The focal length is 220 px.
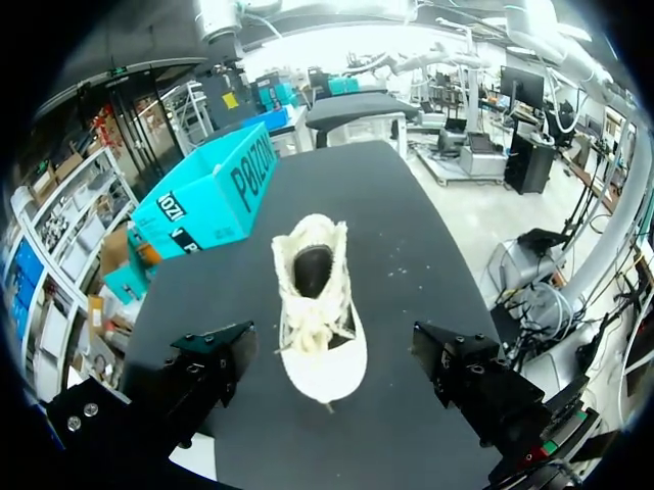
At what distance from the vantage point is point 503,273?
0.789m

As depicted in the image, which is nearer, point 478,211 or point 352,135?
point 478,211

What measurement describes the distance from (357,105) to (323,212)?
51.51 inches

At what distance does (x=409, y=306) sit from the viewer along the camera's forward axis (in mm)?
266

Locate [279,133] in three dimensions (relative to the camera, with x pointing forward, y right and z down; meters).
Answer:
(1.225, -0.350, -0.768)

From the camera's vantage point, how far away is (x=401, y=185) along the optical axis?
45.9 centimetres

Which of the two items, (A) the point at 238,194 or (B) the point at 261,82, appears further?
(B) the point at 261,82

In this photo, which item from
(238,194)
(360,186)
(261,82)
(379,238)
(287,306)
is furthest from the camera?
(261,82)

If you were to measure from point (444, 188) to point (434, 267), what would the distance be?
1648mm

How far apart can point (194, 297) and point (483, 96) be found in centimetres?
282.4

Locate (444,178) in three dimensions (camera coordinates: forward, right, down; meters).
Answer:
(1.593, 0.940, -0.623)

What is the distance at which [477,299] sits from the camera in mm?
248

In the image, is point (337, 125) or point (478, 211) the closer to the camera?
point (337, 125)

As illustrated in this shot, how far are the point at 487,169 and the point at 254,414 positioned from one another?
216.8 centimetres

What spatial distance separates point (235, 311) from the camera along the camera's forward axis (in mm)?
309

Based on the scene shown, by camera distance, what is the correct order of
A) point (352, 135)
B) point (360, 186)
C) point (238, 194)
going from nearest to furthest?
point (238, 194) → point (360, 186) → point (352, 135)

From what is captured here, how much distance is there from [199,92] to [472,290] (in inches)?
176.16

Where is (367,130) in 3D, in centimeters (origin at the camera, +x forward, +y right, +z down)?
(258.1, 46.1, -164.5)

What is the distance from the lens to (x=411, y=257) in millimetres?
318

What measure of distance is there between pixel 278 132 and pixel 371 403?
145.1 centimetres

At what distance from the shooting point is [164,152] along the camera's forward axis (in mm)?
2497

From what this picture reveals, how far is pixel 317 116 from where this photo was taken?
1.186 metres

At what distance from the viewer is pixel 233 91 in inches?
48.23
